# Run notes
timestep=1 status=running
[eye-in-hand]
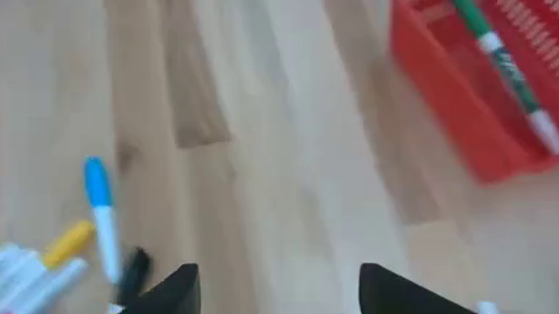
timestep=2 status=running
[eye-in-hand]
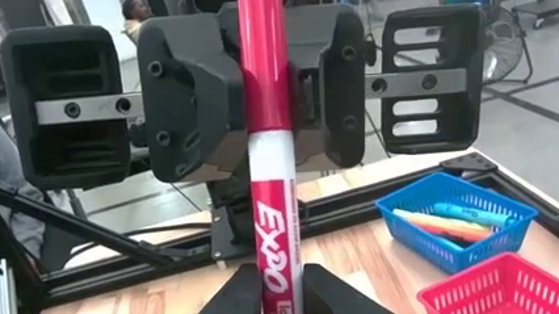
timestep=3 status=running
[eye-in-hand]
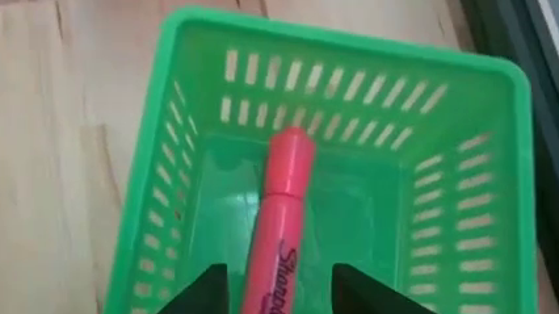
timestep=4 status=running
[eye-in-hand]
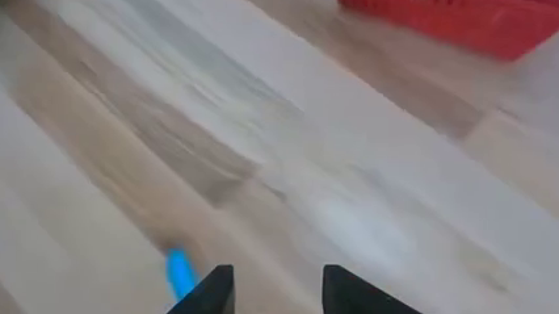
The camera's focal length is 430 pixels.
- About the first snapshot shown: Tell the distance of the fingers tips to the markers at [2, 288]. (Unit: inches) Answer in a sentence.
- The markers at [2, 288] is 8.9 in away.
